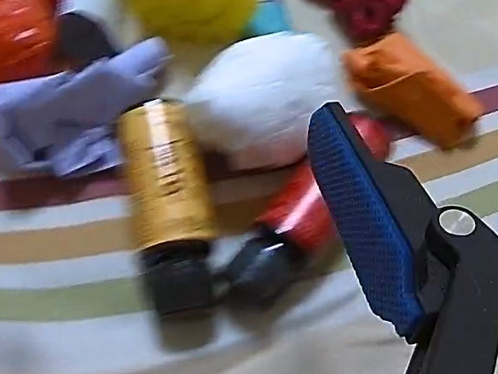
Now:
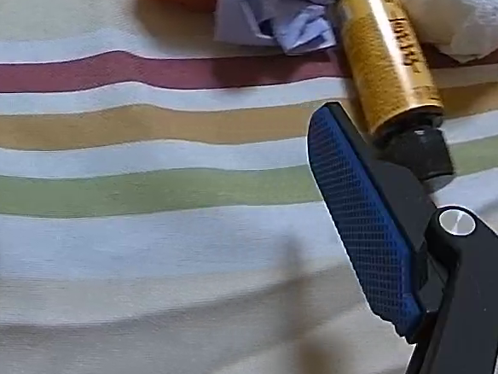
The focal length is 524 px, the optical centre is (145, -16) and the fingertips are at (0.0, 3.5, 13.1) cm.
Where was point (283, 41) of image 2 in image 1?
[57, 167]
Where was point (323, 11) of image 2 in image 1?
[107, 132]
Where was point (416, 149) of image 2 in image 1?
[170, 281]
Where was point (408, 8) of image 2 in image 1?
[190, 125]
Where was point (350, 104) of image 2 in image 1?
[128, 223]
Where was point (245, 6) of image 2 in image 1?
[10, 141]
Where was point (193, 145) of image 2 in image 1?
out of view
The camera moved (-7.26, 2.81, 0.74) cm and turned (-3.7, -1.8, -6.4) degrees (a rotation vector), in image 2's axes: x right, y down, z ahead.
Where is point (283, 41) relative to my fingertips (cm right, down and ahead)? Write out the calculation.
Same point in image 1: (57, 167)
Lens distortion: noticeable, but triangulation still works here
Corrected for the turn = (57, 167) rotated by (3.7, 1.8, 6.4) degrees = (58, 119)
Disparity in x = 58 - 283 = -225 px
Pixels from centre = 58 - 145 = -87 px
Depth = (focal length * move right - pixels from centre * move ahead) / disparity = (524 * (-7.26) - (-87) * 0.74) / (-225) = (-3804.24 - (-64.38)) / (-225) = -3739.86 / (-225) = 16.6 cm
Right of the camera: about 4.5 cm
Down from the camera: about 1.9 cm
Offset = (right, down, depth) - fingertips = (4.5, 1.9, 16.6) - (0.0, 3.5, 13.1) = (4.5, -1.6, 3.5) cm
Between the fingers? no
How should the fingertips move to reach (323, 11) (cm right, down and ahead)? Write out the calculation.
Same point in image 1: (107, 132)
Lens distortion: small
Corrected for the turn = (107, 132) rotated by (3.7, 1.8, 6.4) degrees = (110, 92)
Disparity in x = 110 - 323 = -213 px
Pixels from centre = 110 - 145 = -35 px
Depth = (focal length * move right - pixels from centre * move ahead) / disparity = (524 * (-7.26) - (-35) * 0.74) / (-213) = (-3804.24 - (-25.9)) / (-213) = -3778.34 / (-213) = 17.7 cm
Right of the camera: about 6.3 cm
Down from the camera: about 1.0 cm
Offset = (right, down, depth) - fingertips = (6.3, 1.0, 17.7) - (0.0, 3.5, 13.1) = (6.3, -2.5, 4.6) cm
Between the fingers? no
